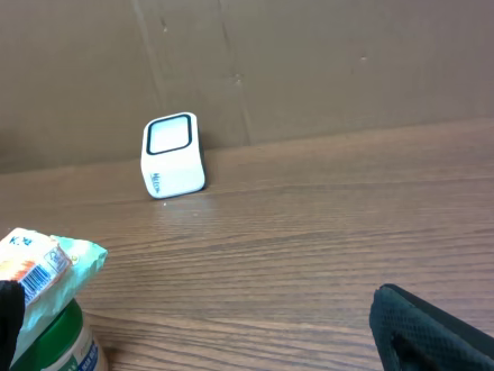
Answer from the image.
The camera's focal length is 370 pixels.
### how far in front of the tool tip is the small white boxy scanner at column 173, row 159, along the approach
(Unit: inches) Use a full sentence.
Looking down the gripper's axis, the fingertips are behind the small white boxy scanner at column 173, row 159 by 16 inches.

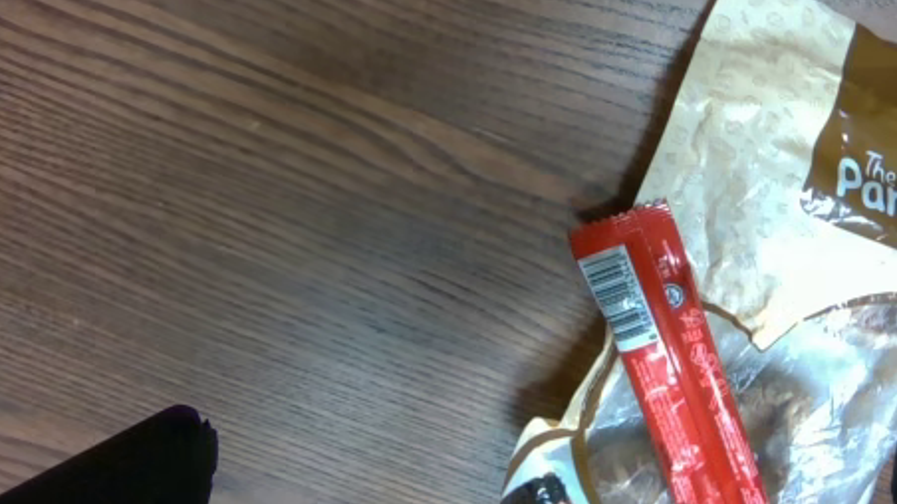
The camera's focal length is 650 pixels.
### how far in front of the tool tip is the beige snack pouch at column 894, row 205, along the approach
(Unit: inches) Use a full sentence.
Looking down the gripper's axis, the fingertips are behind the beige snack pouch at column 894, row 205 by 4 inches.

